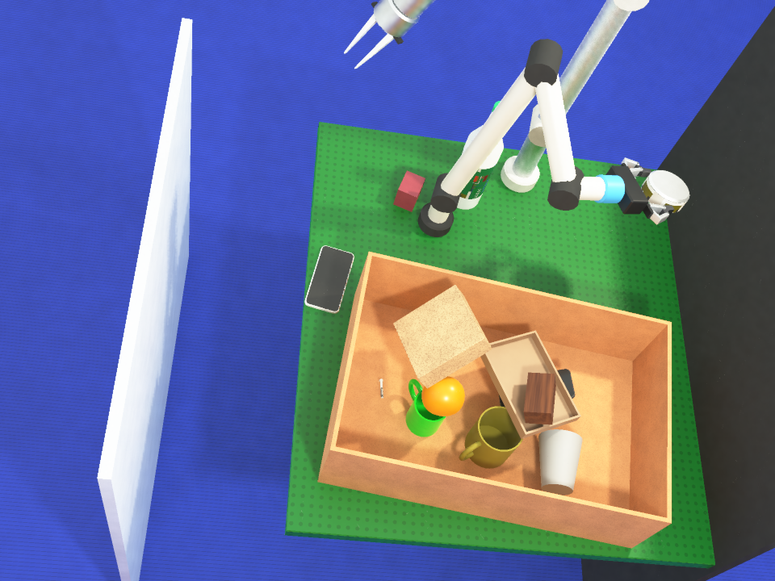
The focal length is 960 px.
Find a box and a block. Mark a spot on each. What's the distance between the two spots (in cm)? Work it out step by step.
Box: pixel (441, 336), depth ≈ 171.3 cm
Block: pixel (409, 191), depth ≈ 202.7 cm
Difference across the image ≈ 29.6 cm
Depth difference = 202.7 − 171.3 = 31.4 cm
Total distance = √(difference across the image² + depth difference²) = √(29.6² + 31.4²) = 43.2 cm
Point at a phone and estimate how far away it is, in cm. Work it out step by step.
Position in the image: (329, 279)
Edge pixels: (313, 274), (345, 284)
Apparent size = √((345 − 313)² + (284 − 274)²) = 34 px
Physical size ≈ 6.9 cm
Depth = focal length × physical size / apparent size = 960 × 6.9 / 34 = 194.8 cm
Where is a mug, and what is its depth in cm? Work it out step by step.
Position in the image: (496, 435)
Edge pixels: (475, 463), (509, 417)
Apparent size = √((509 − 475)² + (463 − 417)²) = 57 px
Physical size ≈ 10.8 cm
Depth = focal length × physical size / apparent size = 960 × 10.8 / 57 = 181.9 cm
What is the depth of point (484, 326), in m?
1.958
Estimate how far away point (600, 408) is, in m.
1.919
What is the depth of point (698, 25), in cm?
355.4
